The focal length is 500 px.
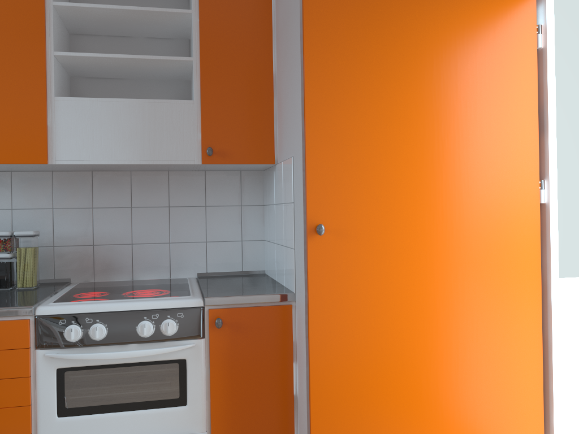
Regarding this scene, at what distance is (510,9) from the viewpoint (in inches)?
72.9

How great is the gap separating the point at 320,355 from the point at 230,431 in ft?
1.72

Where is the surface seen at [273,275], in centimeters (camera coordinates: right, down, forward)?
(0, 31, 243)

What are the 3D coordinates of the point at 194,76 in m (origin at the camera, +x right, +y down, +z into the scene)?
(-0.36, -0.61, 2.26)

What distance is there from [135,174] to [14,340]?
1.01 m

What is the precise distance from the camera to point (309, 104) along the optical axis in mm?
1768

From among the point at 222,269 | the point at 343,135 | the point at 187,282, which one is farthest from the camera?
the point at 222,269

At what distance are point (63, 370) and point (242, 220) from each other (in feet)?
3.76

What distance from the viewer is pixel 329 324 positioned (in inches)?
69.8

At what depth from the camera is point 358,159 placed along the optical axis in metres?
1.79

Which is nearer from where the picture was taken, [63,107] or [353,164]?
[353,164]

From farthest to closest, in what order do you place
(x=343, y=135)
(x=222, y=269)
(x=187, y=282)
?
(x=222, y=269)
(x=187, y=282)
(x=343, y=135)

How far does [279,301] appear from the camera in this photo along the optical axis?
2003 millimetres

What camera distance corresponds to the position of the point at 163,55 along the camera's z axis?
258 cm

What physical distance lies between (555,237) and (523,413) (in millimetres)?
662

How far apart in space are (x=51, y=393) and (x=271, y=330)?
0.84 meters

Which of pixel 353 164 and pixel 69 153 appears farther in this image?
pixel 69 153

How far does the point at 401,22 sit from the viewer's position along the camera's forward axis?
1804 millimetres

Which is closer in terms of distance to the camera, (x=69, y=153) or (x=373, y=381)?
(x=373, y=381)

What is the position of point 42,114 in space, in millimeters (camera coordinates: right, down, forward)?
(-983, -411, 2125)

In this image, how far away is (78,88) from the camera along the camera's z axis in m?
2.50

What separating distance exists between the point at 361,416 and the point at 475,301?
0.59 meters

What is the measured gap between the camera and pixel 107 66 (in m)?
2.33
